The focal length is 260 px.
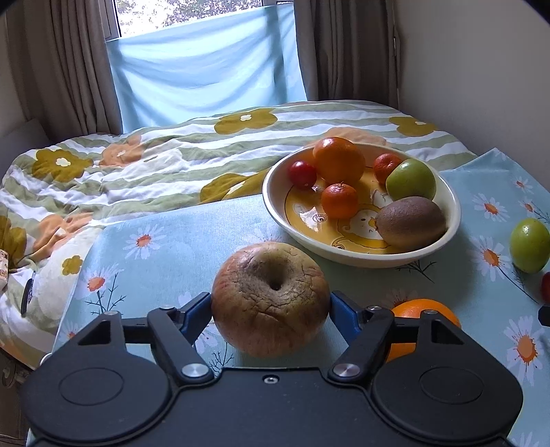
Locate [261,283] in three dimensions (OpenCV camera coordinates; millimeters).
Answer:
(-5, 23, 129)

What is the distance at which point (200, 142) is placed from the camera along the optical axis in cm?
90.3

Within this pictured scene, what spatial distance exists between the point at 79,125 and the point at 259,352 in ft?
5.283

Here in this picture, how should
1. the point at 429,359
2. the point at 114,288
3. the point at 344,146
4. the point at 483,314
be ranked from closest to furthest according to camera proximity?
the point at 429,359 → the point at 483,314 → the point at 114,288 → the point at 344,146

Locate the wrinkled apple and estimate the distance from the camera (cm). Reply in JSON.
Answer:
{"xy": [270, 303], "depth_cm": 12.1}

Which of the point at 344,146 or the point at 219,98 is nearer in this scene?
the point at 344,146

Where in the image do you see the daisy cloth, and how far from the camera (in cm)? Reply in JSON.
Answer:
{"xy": [165, 248], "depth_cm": 25.1}

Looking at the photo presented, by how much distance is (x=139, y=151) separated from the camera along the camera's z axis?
37.17 inches

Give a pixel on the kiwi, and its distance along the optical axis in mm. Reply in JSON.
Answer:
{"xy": [408, 221], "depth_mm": 189}

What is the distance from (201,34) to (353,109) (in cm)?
93.6

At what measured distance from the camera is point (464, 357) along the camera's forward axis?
0.056m

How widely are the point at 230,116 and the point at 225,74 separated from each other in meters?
0.450

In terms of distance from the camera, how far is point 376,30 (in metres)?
0.977

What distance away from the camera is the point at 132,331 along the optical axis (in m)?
0.088

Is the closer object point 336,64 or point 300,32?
point 300,32

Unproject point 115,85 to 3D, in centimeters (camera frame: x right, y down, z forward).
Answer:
(-92.9, -91.5, 111.9)

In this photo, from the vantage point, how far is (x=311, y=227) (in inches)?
9.43

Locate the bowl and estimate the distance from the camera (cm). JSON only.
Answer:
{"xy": [447, 237], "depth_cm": 17.2}

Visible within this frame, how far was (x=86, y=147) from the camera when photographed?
101.7 centimetres

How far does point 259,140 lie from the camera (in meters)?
0.849

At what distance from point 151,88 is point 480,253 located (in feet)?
5.346
